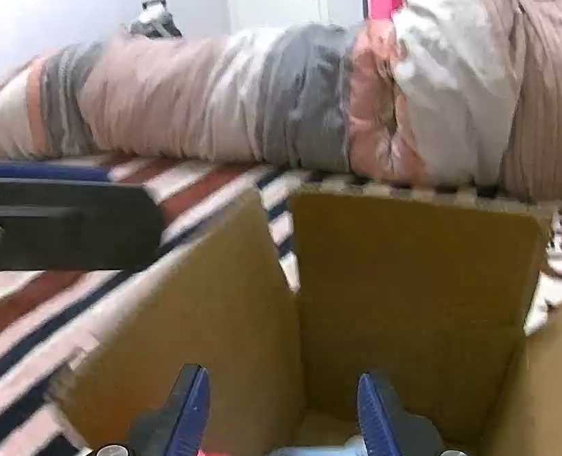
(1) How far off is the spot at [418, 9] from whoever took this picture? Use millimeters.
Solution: 523 millimeters.
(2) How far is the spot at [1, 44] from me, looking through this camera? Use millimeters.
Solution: Approximately 1871 millimeters.
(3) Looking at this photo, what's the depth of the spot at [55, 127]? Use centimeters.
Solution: The depth is 85 centimeters.
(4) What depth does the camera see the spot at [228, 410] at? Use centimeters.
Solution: Around 18 centimeters.
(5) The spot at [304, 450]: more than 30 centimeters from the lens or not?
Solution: No
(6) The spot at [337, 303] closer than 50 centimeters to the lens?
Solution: Yes
